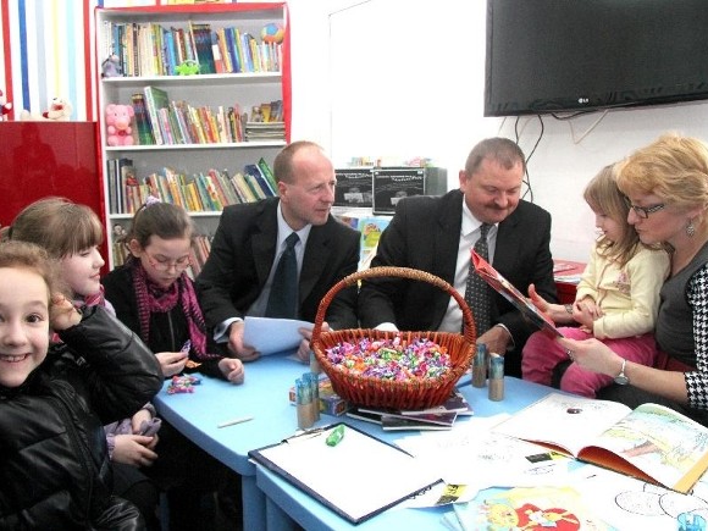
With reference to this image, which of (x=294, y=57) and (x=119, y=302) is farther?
(x=294, y=57)

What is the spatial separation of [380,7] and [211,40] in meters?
1.14

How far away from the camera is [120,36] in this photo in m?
4.07

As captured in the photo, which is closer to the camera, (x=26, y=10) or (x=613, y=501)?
(x=613, y=501)

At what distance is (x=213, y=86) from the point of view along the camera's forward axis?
445cm

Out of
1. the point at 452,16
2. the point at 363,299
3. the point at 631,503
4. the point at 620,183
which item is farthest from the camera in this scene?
the point at 452,16

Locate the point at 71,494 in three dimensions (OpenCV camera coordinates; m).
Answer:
(-0.57, 0.46, 1.24)

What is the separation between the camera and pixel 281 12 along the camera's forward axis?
420 centimetres

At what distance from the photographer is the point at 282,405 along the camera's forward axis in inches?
57.4

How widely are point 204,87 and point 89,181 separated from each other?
1.05m

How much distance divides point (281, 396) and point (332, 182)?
3.62 feet

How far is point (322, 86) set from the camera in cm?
464

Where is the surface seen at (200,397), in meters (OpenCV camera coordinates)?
(-0.38, 0.33, 1.54)

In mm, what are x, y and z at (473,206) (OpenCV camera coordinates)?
(441, -217, 2316)

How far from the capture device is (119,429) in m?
1.68

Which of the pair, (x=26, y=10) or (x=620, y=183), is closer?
(x=620, y=183)

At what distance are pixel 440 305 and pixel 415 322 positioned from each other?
5.0 inches

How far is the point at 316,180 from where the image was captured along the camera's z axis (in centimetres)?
236

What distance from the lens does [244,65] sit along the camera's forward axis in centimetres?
415

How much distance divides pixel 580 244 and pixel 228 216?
5.58ft

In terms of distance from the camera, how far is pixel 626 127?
2798 mm

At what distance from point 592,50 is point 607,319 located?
147cm

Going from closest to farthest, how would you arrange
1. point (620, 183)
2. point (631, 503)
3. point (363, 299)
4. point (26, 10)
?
point (631, 503)
point (620, 183)
point (363, 299)
point (26, 10)
